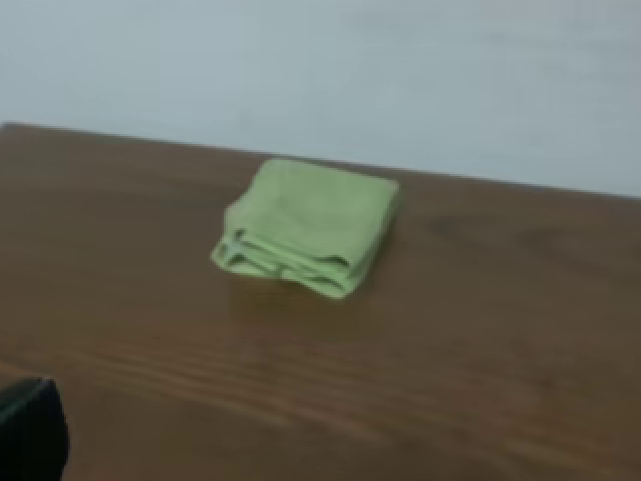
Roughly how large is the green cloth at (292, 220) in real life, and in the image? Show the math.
Actual size ≈ 12.7 cm
Edge pixels: (233, 206), (377, 242)
Size in the image = √((377 − 233)² + (242 − 206)²) = 148 px
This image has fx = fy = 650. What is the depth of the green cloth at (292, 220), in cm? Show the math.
Distance from the camera = focal length × actual size / size in the image = 650 × 12.7 / 148 = 55.8 cm
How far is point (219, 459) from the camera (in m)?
0.381
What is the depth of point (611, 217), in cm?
63.1
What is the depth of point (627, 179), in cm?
68.3
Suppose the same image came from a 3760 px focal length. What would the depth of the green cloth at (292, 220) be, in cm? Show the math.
Distance from the camera = focal length × actual size / size in the image = 3760 × 12.7 / 148 = 322.6 cm
